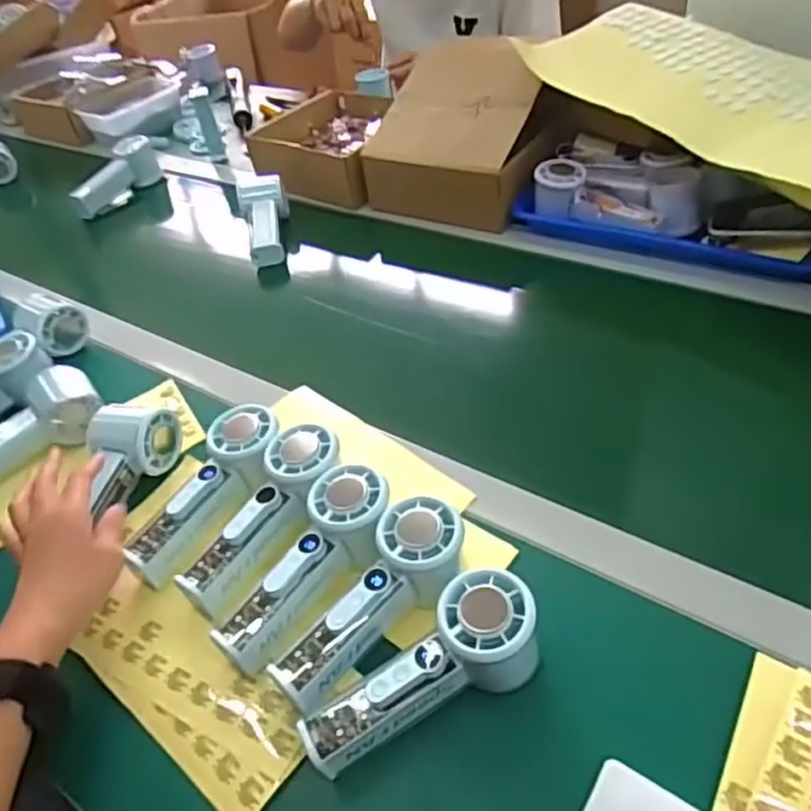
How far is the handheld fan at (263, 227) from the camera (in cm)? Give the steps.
Edge pixels: (256, 174), (278, 266)
True size ~ 12.0 cm
Apparent size = sqrt((278 - 256)**2 + (266 - 174)**2) = 95 px
Focal length ~ 680 px
Depth = focal length * true size / apparent size = 680 * 12.0 / 95 = 85.9 cm
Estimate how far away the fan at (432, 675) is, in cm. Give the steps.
Edge pixels: (327, 778), (531, 591)
True size ~ 16.8 cm
Apparent size = sqrt((531 - 327)**2 + (778 - 591)**2) = 277 px
Depth = focal length * true size / apparent size = 680 * 16.8 / 277 = 41.2 cm
